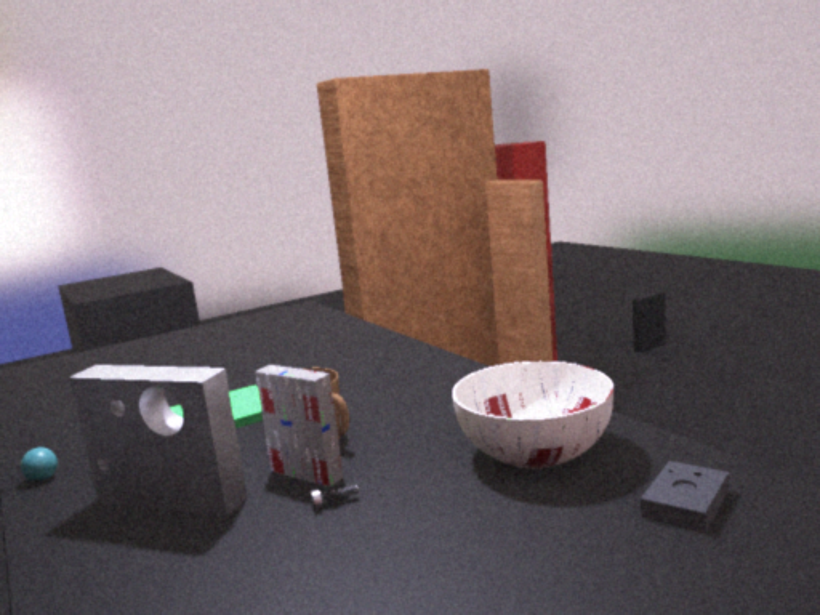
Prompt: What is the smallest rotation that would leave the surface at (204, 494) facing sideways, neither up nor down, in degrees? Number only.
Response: 0

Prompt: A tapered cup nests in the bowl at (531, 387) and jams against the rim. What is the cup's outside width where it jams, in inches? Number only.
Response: 7

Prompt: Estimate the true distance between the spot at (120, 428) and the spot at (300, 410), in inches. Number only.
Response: 7

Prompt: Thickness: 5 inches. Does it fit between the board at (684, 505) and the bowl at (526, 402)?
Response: No.

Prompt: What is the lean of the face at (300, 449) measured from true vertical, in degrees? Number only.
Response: 0

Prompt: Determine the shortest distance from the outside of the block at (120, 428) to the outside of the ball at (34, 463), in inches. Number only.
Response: 4

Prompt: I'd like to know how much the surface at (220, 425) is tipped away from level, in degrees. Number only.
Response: 90

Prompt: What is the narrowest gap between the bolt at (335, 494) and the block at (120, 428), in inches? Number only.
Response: 3

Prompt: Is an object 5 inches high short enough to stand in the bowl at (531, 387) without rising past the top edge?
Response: No.

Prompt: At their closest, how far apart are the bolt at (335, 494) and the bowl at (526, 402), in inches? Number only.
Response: 5

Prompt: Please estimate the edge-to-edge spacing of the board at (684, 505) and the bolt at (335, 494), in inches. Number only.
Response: 11

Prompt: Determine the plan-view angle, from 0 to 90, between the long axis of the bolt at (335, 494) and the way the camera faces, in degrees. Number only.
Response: 72

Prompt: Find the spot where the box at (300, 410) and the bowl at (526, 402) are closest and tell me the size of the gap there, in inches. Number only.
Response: 5

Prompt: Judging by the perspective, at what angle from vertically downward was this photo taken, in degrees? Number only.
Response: 76

